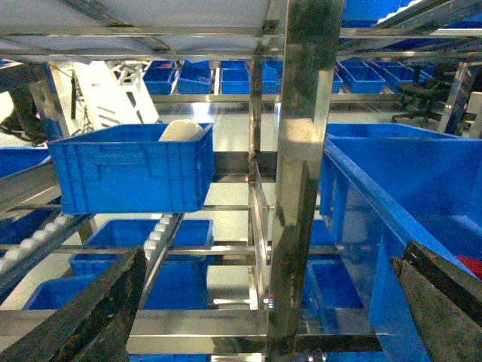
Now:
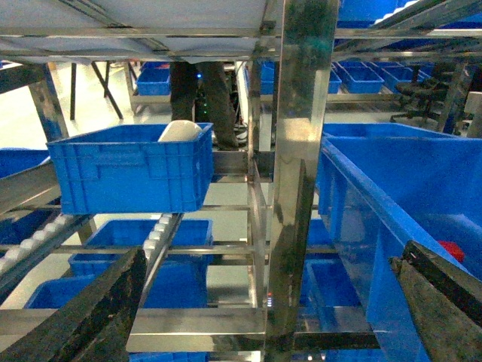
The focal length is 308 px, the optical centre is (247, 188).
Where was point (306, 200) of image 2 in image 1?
[308, 202]
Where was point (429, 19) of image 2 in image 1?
[433, 19]
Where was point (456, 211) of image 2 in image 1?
[458, 212]
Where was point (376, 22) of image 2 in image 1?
[379, 21]
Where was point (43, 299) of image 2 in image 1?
[43, 299]
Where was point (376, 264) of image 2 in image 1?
[379, 266]
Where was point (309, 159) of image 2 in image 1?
[312, 160]
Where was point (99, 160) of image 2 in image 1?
[99, 159]
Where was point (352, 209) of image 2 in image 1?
[354, 209]
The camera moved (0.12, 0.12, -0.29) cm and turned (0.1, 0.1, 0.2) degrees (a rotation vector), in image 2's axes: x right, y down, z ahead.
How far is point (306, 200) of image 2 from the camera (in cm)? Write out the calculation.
In image 1: (308, 202)
Lens distortion: small
Without the rotation = (308, 202) rotated by (-0.1, -0.1, -0.2) degrees = (307, 202)
Parallax in y = 202 - 200 = 2 px, too small to triangulate
Estimated depth ~ 28.5 cm
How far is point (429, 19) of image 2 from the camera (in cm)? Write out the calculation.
In image 1: (433, 19)
Lens distortion: small
Without the rotation = (433, 19) rotated by (-0.1, -0.1, -0.2) degrees = (432, 19)
Parallax in x = 432 - 429 = 3 px, too small to triangulate
Estimated depth ~ 40.4 cm
